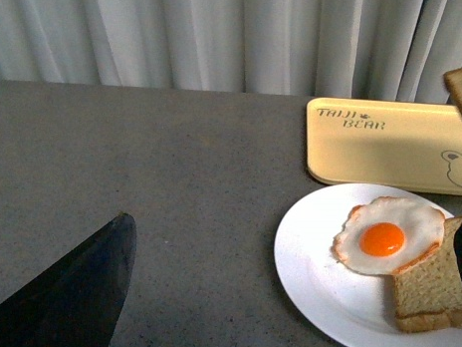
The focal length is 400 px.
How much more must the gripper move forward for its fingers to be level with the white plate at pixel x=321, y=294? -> 6 in
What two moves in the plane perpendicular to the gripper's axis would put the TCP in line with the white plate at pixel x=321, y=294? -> Right: 2 in, then down: 9 in
